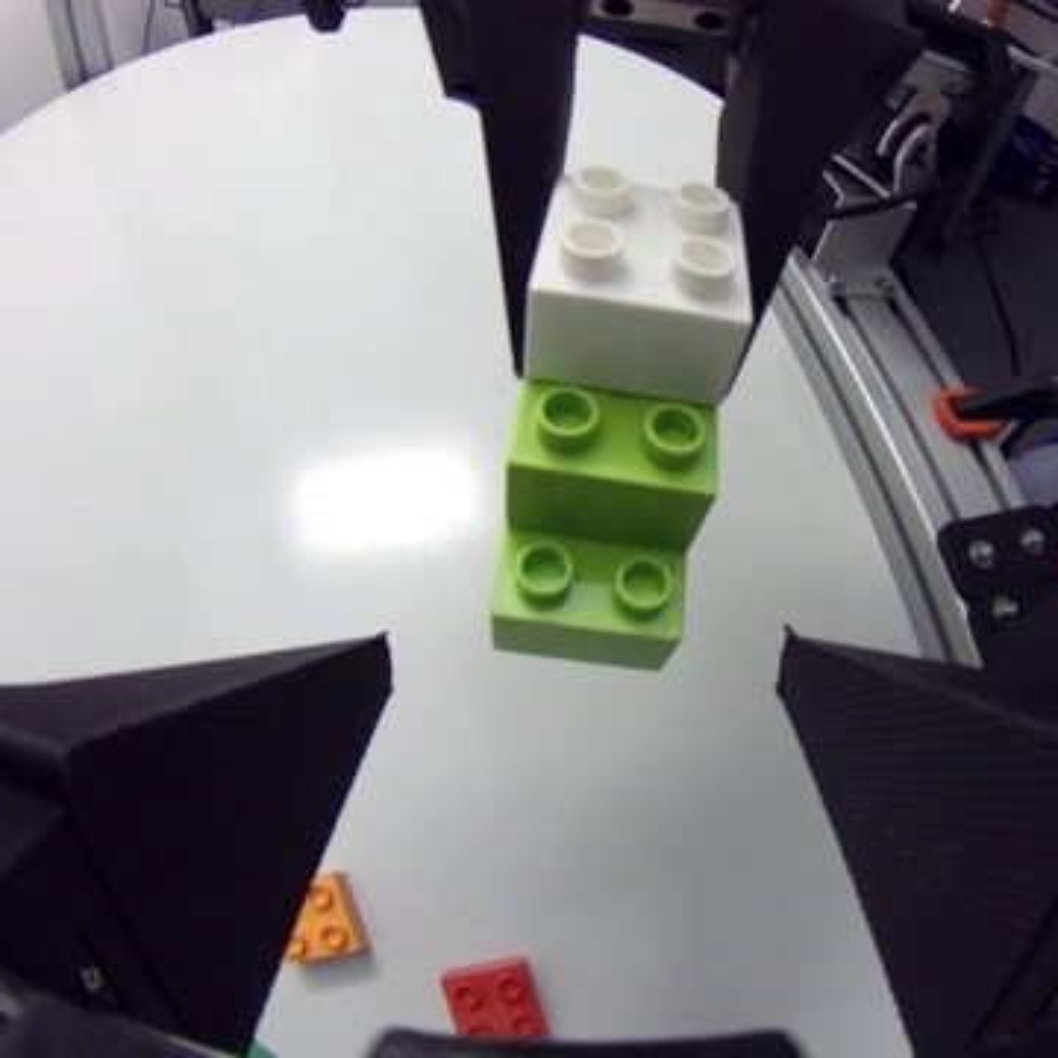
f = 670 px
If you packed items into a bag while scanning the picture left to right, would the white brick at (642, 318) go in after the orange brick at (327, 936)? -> yes
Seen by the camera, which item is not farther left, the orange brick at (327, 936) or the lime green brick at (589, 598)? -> the lime green brick
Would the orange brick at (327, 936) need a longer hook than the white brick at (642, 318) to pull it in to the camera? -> yes
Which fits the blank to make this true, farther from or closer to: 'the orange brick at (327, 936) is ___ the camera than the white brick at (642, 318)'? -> farther from
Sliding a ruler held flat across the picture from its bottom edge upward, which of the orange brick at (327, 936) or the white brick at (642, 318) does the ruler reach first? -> the orange brick
